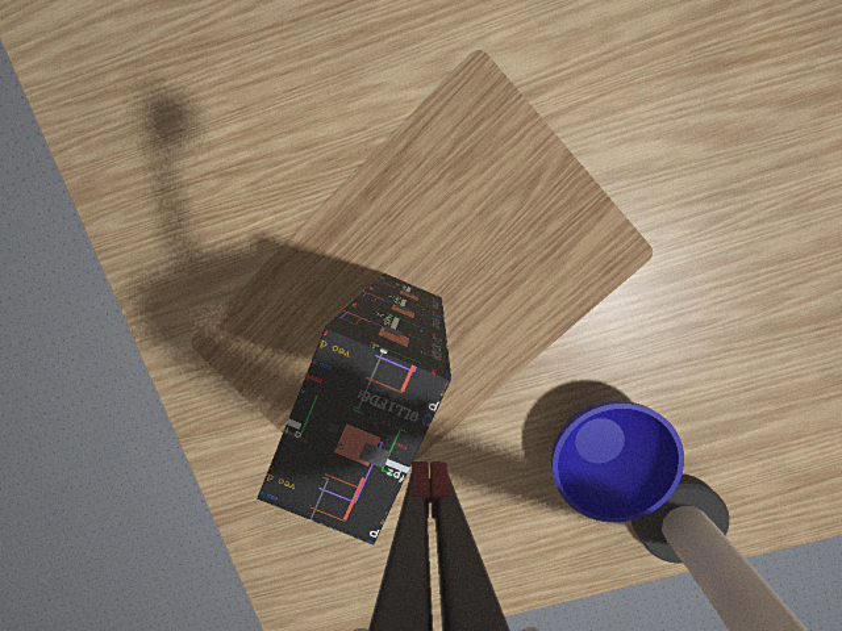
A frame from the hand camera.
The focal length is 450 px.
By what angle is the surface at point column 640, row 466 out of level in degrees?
48 deg

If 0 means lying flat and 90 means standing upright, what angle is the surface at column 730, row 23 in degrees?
0 deg

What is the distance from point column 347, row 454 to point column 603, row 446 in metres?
0.34 metres

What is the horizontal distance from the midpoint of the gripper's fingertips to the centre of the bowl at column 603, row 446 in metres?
0.21 metres

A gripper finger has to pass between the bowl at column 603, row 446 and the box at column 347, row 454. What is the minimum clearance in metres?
0.15 metres

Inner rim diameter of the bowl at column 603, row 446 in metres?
0.11 metres

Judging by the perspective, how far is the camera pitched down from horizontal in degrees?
79 deg

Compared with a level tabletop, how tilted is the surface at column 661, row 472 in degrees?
67 deg

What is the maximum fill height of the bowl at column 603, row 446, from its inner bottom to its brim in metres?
0.05 metres

